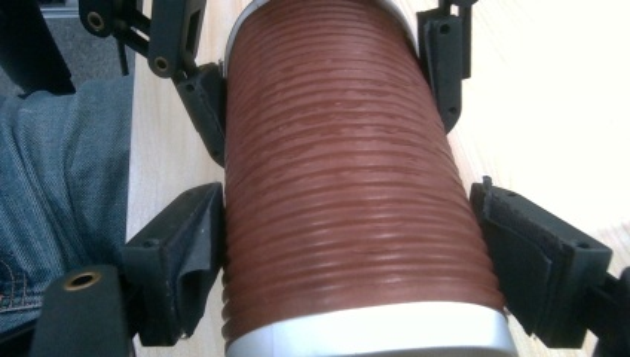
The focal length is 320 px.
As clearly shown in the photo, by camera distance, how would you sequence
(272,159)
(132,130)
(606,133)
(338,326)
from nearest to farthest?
(338,326) → (272,159) → (132,130) → (606,133)

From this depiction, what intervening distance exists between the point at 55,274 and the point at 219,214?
197 millimetres

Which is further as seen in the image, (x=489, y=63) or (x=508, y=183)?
(x=489, y=63)

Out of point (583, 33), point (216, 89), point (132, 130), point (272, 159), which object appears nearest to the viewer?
point (272, 159)

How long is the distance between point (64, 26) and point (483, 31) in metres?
1.275

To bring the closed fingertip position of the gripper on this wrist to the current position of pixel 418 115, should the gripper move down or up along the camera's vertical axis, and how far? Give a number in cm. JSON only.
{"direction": "up", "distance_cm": 2.2}

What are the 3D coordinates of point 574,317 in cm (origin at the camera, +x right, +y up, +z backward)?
(5.2, -2.8, -6.4)

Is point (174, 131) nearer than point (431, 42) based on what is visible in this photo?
No

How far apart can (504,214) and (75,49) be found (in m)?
1.288

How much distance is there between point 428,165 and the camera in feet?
0.234

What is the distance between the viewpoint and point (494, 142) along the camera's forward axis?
8.81 inches

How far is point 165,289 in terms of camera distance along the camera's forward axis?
0.197ft

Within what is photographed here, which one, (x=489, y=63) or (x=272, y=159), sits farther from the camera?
(x=489, y=63)

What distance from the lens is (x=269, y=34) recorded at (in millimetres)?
89

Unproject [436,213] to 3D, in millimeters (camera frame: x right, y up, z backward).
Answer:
(24, -7, -64)

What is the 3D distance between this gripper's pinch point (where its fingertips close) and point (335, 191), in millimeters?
51

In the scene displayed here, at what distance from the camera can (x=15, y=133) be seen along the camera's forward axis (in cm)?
23.3

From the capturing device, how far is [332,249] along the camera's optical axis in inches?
2.26

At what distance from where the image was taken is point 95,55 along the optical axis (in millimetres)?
1000

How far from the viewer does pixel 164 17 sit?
0.098 metres

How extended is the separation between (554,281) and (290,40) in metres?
0.081

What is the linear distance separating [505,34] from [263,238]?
0.991ft

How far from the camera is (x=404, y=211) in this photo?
61 millimetres

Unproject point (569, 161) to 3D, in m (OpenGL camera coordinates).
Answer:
(0.177, 0.012, -0.222)

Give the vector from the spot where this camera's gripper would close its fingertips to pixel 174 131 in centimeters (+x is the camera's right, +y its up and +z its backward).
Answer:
(-9.8, 3.7, -9.4)

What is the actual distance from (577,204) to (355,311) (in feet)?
0.743

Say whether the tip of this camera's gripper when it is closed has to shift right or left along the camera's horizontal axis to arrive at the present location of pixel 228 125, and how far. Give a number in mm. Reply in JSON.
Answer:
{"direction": "left", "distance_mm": 35}
